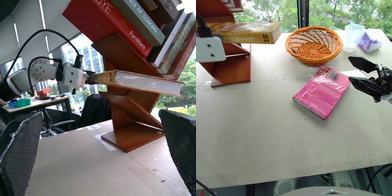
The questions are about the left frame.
Has the spot at 152,54 got more than 1.1 metres of space between it and the camera?
[1] No
[2] Yes
Answer: [1]
Now determine: the spot at 185,141 or the spot at 188,26, which is farther from the camera?
[1] the spot at 185,141
[2] the spot at 188,26
Answer: [2]
How far away from the viewer does the spot at 93,114 sit?
[1] 0.331 metres
[2] 0.582 metres
[3] 1.024 metres
[4] 1.802 metres
Answer: [3]
In this picture, how far from the camera is the spot at 11,170?
[1] 0.112 metres
[2] 0.215 metres
[3] 0.058 metres
[4] 0.413 metres
Answer: [3]
Guess how far the spot at 131,176 is from the lens.
[1] 0.183 metres
[2] 0.722 metres
[3] 0.363 metres
Answer: [3]
In the actual world, the spot at 185,141 is how far from the spot at 152,54?
[1] 0.389 metres
[2] 0.210 metres
Answer: [1]
